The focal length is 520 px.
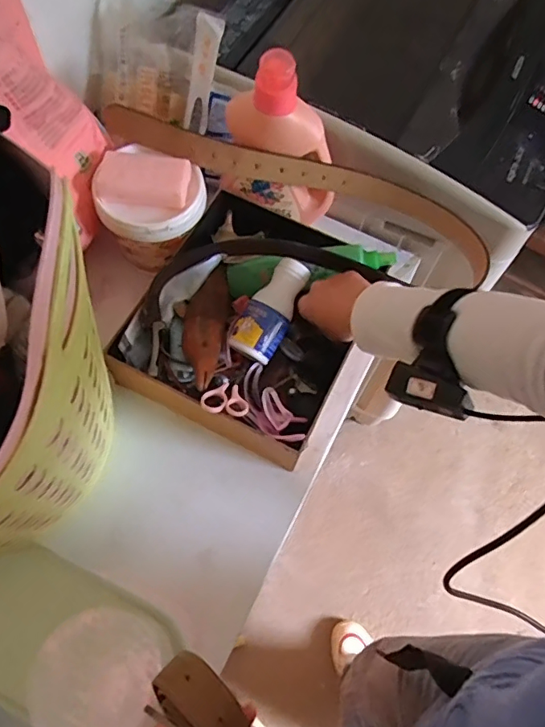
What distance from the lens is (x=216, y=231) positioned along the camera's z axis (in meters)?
0.701

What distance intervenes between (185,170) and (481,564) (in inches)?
45.77

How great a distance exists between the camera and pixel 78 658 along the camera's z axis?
314 millimetres

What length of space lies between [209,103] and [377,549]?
1062mm

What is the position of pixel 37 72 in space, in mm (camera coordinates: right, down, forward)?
(-242, -299, 535)

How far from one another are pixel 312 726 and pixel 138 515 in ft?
2.866

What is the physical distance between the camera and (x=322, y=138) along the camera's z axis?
61.7 centimetres

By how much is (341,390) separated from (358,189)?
0.813ft

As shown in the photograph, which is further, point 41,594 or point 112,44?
point 112,44

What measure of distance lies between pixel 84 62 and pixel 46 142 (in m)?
0.219

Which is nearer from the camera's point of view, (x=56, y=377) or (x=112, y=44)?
(x=56, y=377)

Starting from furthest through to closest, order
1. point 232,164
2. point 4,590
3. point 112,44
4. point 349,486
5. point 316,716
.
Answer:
point 349,486 → point 316,716 → point 112,44 → point 232,164 → point 4,590

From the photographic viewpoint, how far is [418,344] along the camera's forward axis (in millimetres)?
461

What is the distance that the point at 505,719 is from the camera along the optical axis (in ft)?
0.783

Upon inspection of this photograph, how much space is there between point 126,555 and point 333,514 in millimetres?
815

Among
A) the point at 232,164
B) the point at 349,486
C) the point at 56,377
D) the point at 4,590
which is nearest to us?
the point at 56,377

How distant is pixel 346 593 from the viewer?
49.41 inches

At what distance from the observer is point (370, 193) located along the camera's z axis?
0.632 metres

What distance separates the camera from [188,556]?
1.891 feet

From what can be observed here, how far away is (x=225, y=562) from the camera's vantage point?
0.574m

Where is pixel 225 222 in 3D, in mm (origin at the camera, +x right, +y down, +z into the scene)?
(-62, -187, 689)

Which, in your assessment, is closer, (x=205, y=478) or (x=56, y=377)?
(x=56, y=377)

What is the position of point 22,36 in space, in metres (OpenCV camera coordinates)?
(-0.266, -0.347, 0.552)
